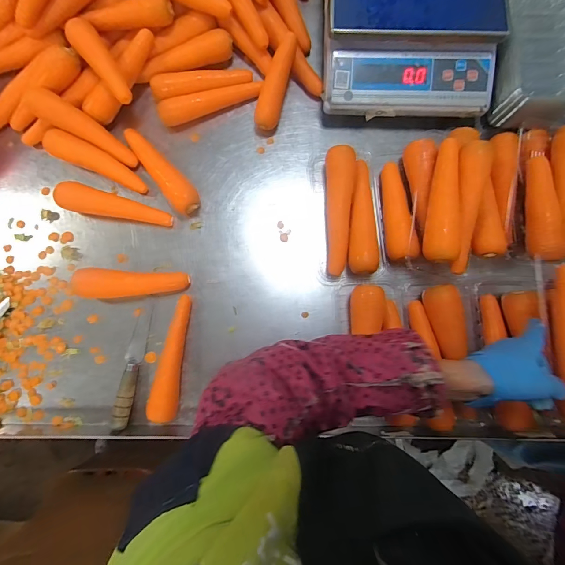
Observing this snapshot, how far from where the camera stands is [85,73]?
1.721ft

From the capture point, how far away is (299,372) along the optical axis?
1.118ft

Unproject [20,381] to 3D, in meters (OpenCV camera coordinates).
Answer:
(-0.423, 0.157, 0.526)

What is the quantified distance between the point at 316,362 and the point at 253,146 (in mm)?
414

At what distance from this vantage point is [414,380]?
339mm

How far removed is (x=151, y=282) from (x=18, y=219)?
0.919ft

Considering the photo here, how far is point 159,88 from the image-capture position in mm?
535

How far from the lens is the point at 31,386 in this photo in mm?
527

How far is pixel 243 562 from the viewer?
165 millimetres

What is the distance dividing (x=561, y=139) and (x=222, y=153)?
0.557m

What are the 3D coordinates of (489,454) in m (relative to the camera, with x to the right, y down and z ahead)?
(0.790, 0.649, 1.317)

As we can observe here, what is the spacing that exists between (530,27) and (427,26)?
0.183 meters

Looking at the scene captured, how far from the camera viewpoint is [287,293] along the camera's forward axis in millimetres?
545

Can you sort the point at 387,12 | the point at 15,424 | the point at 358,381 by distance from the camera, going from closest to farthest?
the point at 358,381 < the point at 387,12 < the point at 15,424

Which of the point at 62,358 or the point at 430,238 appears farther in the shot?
the point at 62,358

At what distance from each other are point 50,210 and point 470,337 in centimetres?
73.2

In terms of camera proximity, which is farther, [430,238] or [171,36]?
[171,36]

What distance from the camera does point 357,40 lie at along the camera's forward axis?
49.5cm

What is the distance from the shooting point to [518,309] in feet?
1.632

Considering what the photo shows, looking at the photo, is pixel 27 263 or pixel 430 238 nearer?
pixel 430 238

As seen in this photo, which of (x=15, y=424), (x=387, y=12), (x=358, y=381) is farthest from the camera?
(x=15, y=424)

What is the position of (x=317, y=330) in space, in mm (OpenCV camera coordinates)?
(56, 76, 533)

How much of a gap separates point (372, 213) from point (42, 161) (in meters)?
0.595
